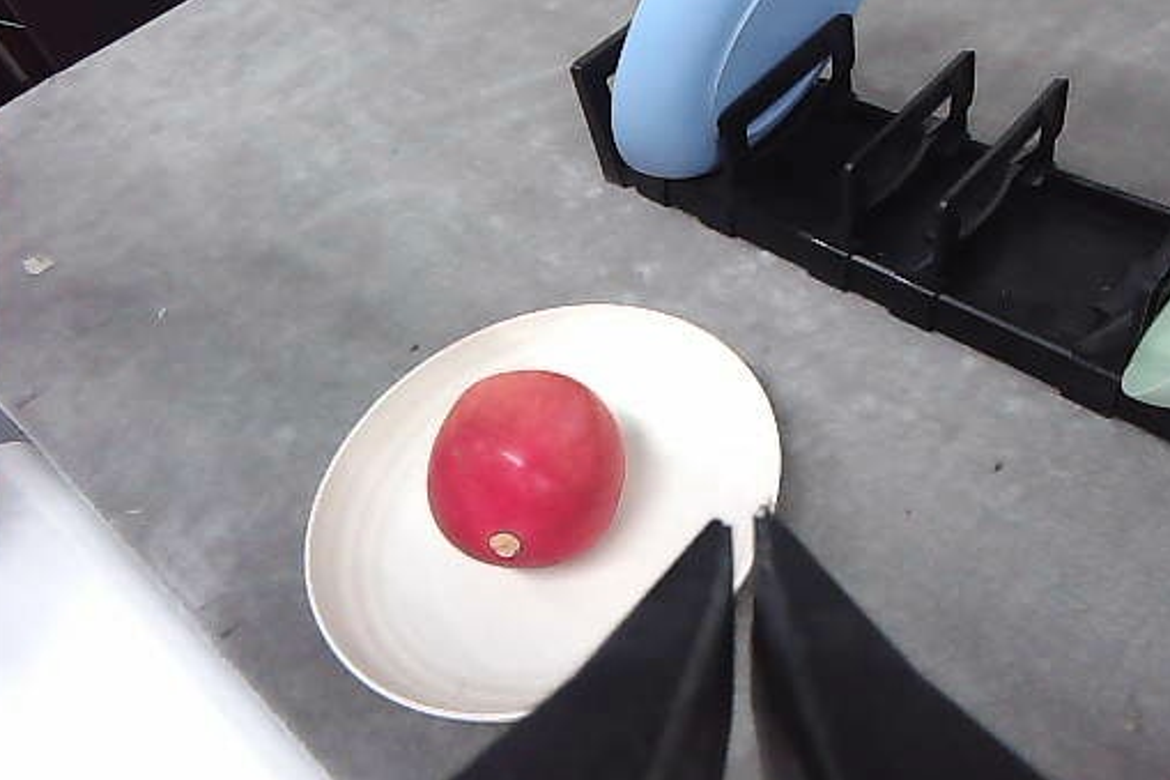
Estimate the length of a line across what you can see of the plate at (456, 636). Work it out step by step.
True span ≈ 20.4 cm
Opposite edges: (320, 630), (749, 370)
Apparent span = √((749 - 320)² + (630 - 370)²) = 502 px
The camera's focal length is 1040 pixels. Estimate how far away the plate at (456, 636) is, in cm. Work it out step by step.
Distance = focal length · true span / apparent span = 1040 · 20.4 / 502 = 42.3 cm
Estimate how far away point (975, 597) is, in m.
0.402
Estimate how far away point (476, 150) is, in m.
0.653
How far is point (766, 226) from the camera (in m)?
0.538
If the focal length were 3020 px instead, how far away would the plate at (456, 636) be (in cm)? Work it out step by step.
Distance = focal length · true span / apparent span = 3020 · 20.4 / 502 = 122.7 cm
